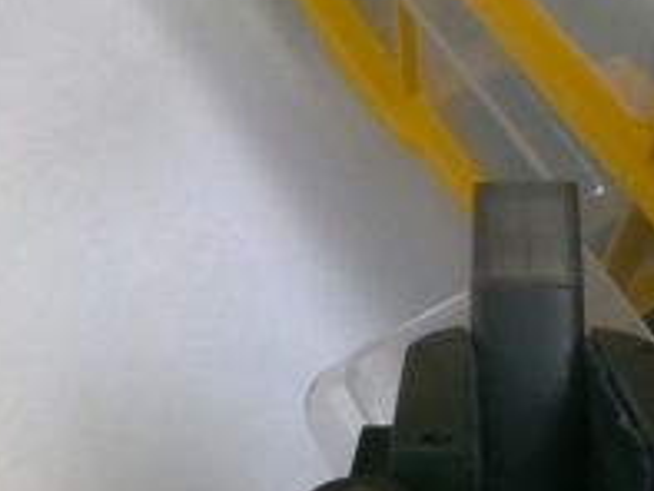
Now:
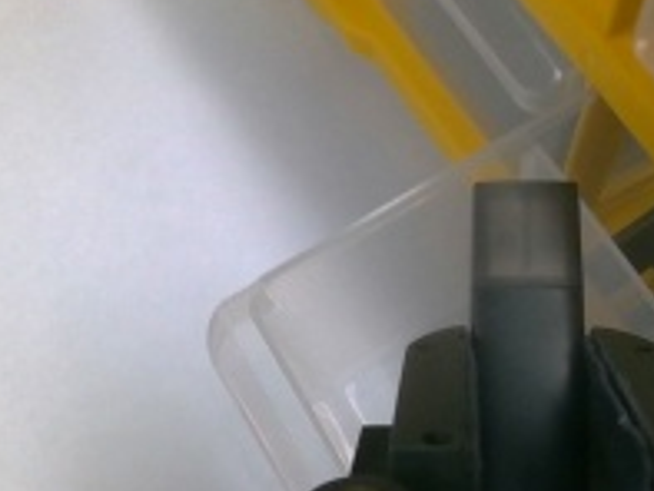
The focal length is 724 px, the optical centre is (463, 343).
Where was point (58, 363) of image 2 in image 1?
[129, 421]
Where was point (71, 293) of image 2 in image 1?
[143, 358]
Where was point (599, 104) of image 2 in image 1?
[635, 213]
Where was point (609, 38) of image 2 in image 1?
[648, 163]
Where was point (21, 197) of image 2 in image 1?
[102, 270]
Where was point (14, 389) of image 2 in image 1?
[89, 444]
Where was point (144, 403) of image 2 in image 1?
[207, 460]
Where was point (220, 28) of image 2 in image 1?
[284, 124]
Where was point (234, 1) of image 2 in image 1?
[297, 101]
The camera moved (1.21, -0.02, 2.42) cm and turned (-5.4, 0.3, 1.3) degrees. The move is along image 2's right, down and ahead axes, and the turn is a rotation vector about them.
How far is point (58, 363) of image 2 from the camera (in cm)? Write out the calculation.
Same point in image 1: (129, 421)
Lens distortion: small
With the camera's turn undone = (129, 421) rotated by (5.4, -0.3, -1.3) degrees = (128, 360)
Disparity in x = 128 - 58 = 70 px
Pixels from centre = 128 - 463 = -335 px
Depth = (focal length * move right - pixels from centre * move ahead) / disparity = (724 * 1.21 - (-335) * 2.42) / 70 = (876.04 - (-810.7)) / 70 = 1686.74 / 70 = 24.1 cm
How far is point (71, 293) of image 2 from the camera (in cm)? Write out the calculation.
Same point in image 1: (143, 358)
Lens distortion: small
With the camera's turn undone = (143, 358) rotated by (5.4, -0.3, -1.3) degrees = (137, 297)
Disparity in x = 137 - 71 = 66 px
Pixels from centre = 137 - 463 = -326 px
Depth = (focal length * move right - pixels from centre * move ahead) / disparity = (724 * 1.21 - (-326) * 2.42) / 66 = (876.04 - (-788.92)) / 66 = 1664.96 / 66 = 25.2 cm
